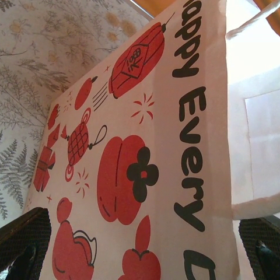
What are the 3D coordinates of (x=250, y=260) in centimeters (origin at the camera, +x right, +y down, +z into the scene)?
(4.3, 4.7, 8.7)

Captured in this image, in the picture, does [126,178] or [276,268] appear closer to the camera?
[276,268]

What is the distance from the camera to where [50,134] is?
10.82 inches

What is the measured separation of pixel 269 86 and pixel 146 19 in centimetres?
38.6

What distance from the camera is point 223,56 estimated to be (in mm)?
100

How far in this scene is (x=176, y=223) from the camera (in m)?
0.10

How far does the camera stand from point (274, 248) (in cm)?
7.2

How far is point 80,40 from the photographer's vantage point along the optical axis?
1.221 feet

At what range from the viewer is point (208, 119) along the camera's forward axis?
9.7 cm

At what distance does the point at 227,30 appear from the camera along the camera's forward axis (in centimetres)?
10.6

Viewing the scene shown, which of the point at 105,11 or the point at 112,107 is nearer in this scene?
the point at 112,107

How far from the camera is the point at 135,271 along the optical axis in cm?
11.4

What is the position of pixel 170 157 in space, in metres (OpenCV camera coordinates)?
(0.015, 0.008, 0.111)

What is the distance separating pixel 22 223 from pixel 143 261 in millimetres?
62

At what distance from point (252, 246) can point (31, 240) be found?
8.2 centimetres

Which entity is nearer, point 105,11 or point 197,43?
point 197,43

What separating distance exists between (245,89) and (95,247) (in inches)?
7.34
